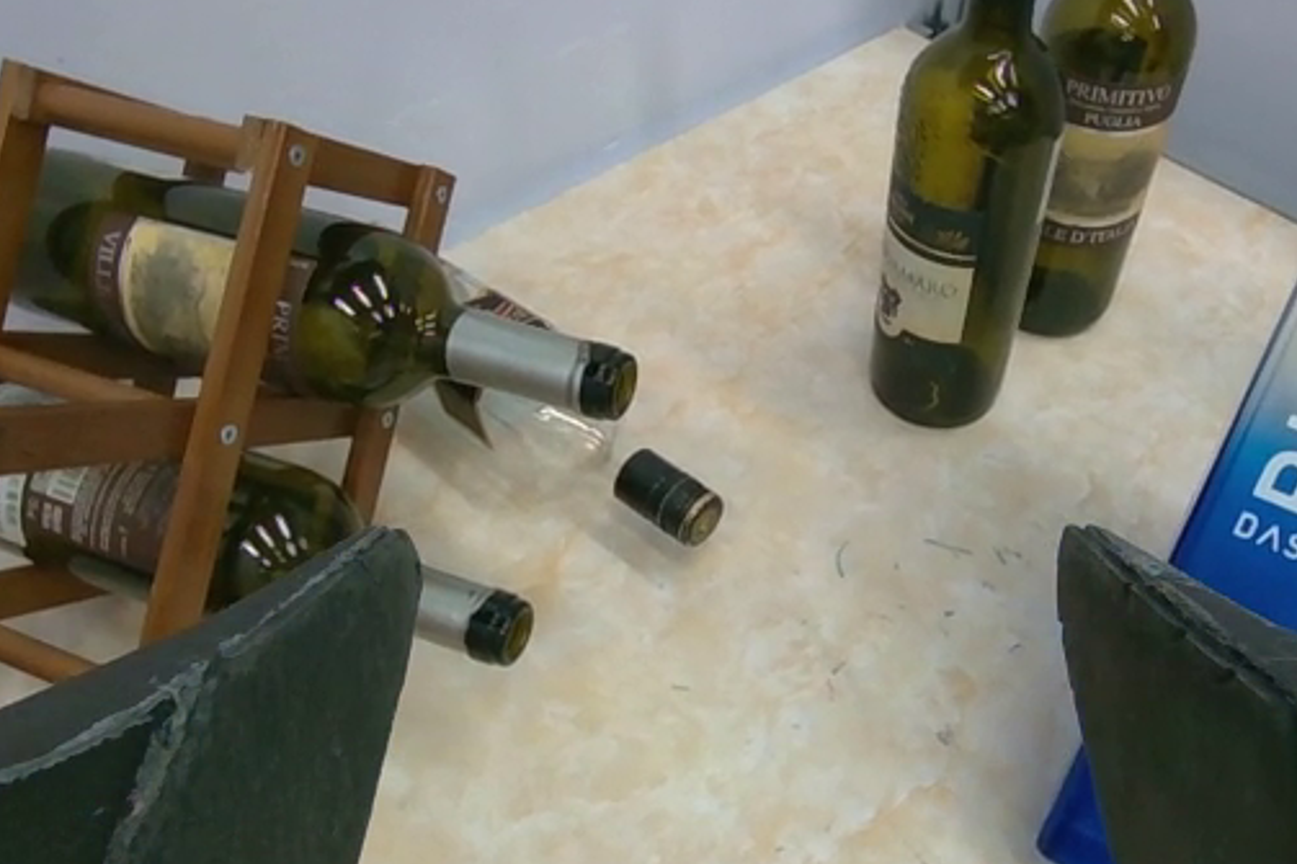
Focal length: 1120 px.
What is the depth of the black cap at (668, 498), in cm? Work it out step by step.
Physical span ≈ 5.3 cm
Edges: (622, 465), (713, 529)
Span in the image = √((713 - 622)² + (529 - 465)²) = 111 px
Distance from the camera = focal length · physical span / span in the image = 1120 · 5.3 / 111 = 53.5 cm
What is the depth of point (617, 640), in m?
0.524
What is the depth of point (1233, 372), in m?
0.640
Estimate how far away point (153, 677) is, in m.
0.093
